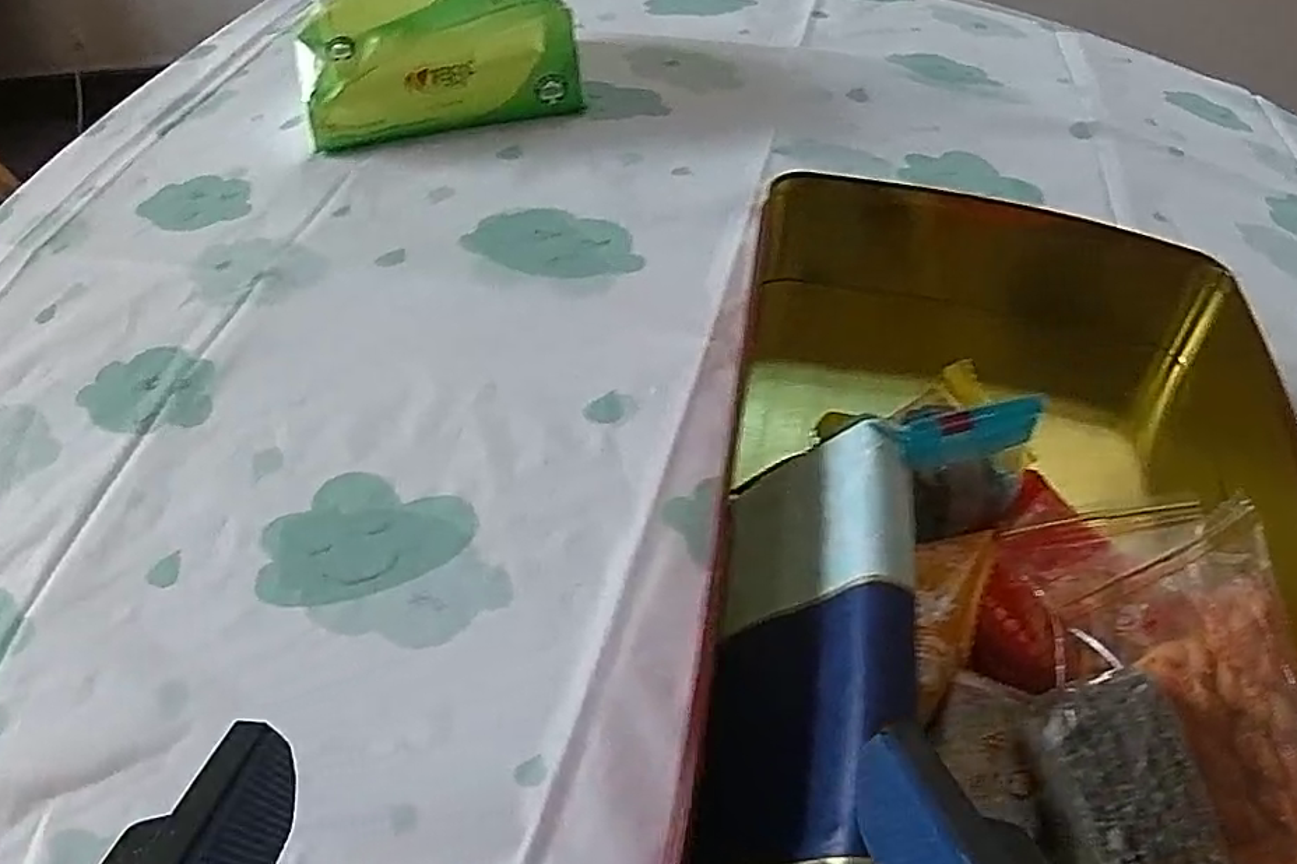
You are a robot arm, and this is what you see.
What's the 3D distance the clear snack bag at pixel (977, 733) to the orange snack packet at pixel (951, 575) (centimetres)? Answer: 3.9
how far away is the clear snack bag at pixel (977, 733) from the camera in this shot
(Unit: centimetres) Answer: 17.6
